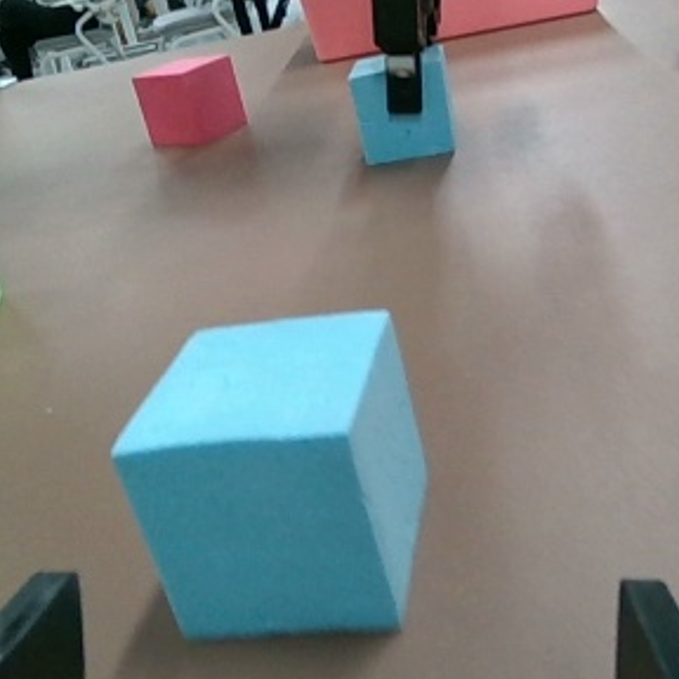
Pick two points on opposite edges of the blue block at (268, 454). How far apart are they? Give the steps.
Actual size ≈ 8.4 cm
Edge pixels: (255, 323), (287, 632)
Apparent size = √((287 - 255)² + (632 - 323)²) = 311 px
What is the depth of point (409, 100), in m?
0.56
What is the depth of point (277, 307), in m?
0.42
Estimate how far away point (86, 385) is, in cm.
38.8
